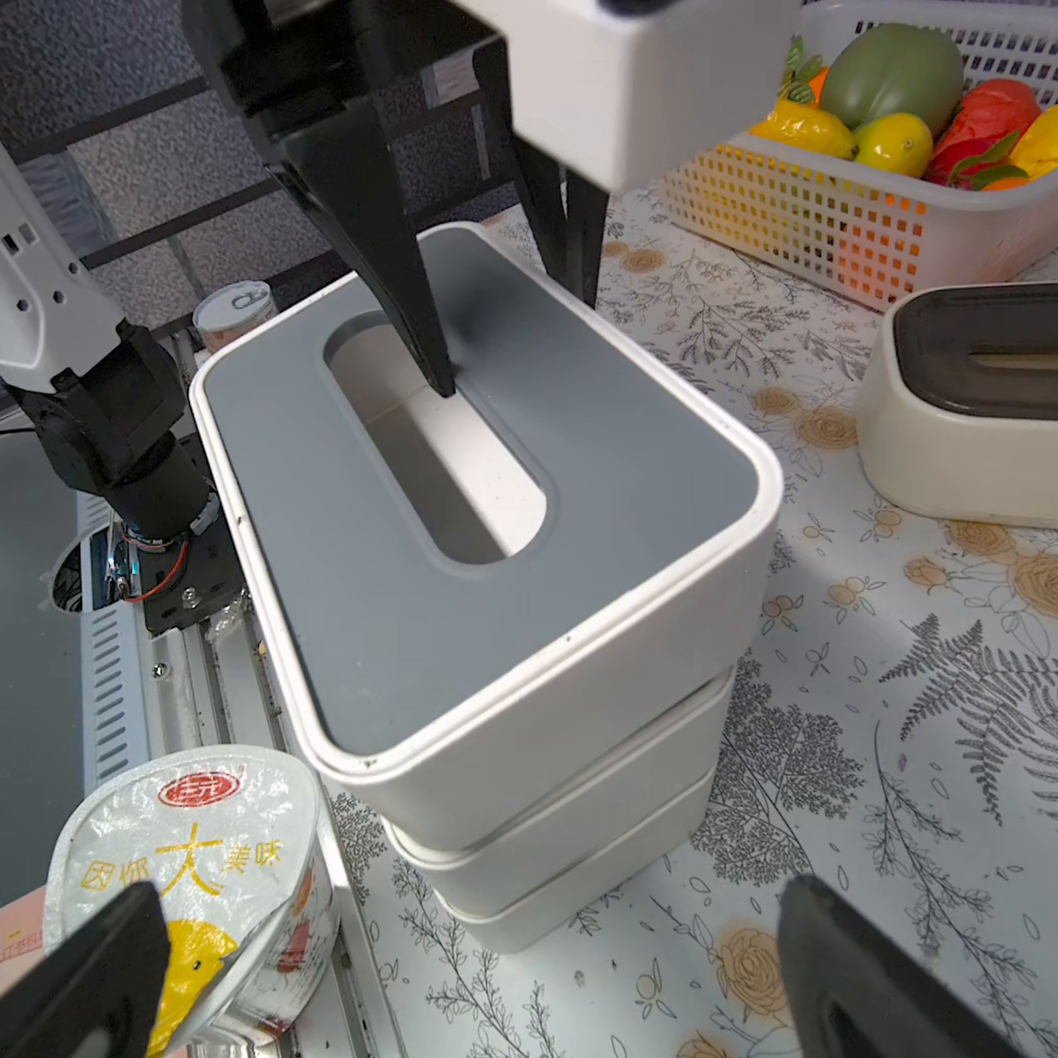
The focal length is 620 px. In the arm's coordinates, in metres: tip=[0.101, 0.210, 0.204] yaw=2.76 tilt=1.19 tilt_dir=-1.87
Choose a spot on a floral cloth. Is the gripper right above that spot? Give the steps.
Floral cloth: at (1033, 742)
Where the gripper would land: (569, 1056)
Gap right in the image ≈ 0.213 m
Gap up in the image ≈ 0.101 m
Image right, in the arm's axes = (cos(yaw), sin(yaw)) = (cos(2.76), sin(2.76)) = (-0.928, 0.372)
Image up, in the arm's axes = (-sin(yaw), cos(yaw)) = (-0.372, -0.928)
Move = gap right × image right + gap up × image up = 0.213 × (-0.928, 0.372) + 0.101 × (-0.372, -0.928) = (-0.235, -0.014) m
New position = tip + move = (0.101, 0.210) + (-0.235, -0.014) = (-0.134, 0.196) m
Length of the move = √((-0.235)² + (-0.014)²) = 0.235 m
Lined up (within 0.02 m)? 0.235 ≥ 0.02, so no
